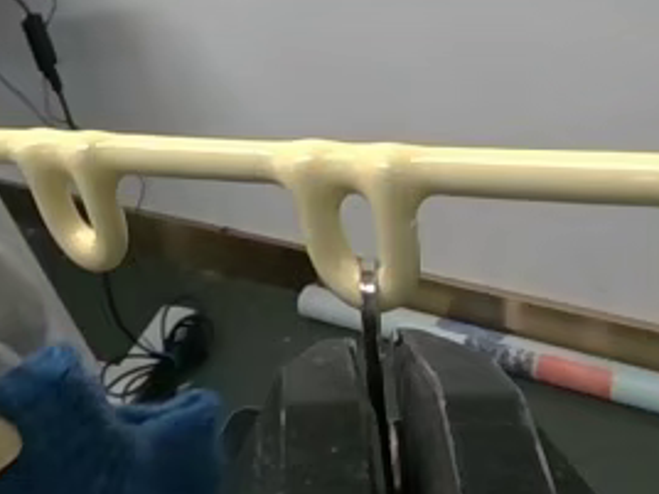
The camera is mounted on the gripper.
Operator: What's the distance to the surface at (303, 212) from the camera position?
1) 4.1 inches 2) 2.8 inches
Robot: 1
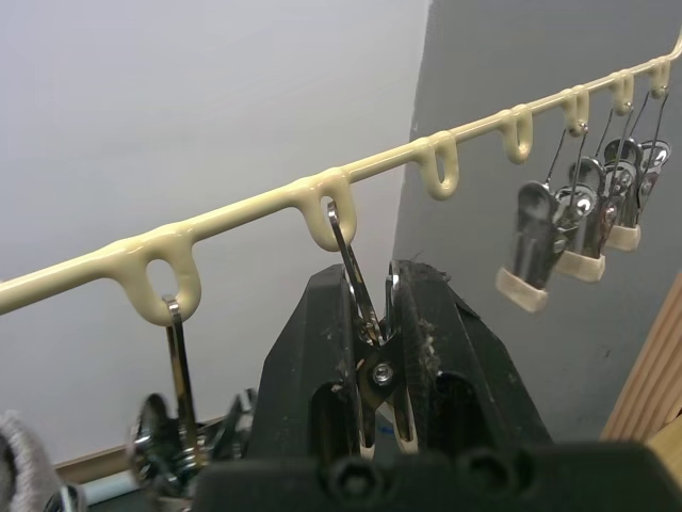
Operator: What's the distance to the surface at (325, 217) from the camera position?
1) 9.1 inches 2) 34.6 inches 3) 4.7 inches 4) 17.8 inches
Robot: 3
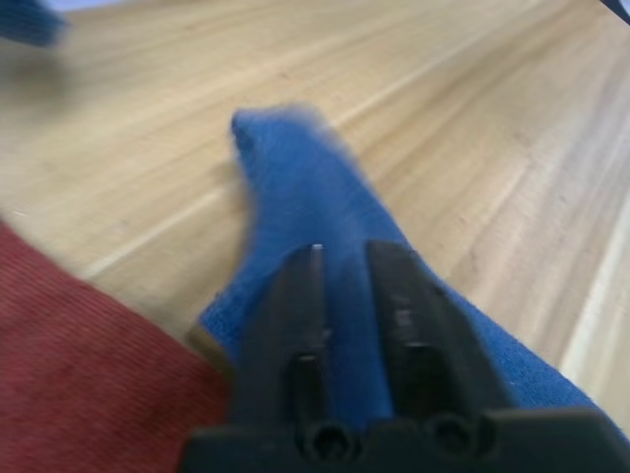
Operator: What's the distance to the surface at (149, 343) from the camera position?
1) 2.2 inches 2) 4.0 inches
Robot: 2
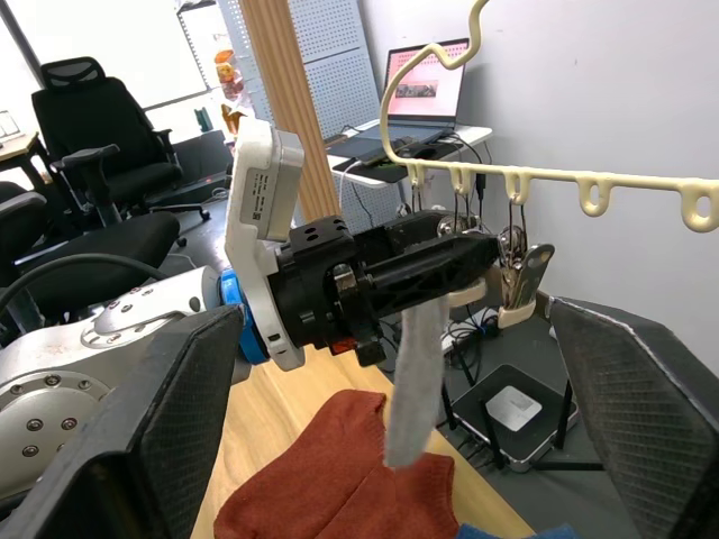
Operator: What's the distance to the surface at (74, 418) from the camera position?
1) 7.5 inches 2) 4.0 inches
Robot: 1
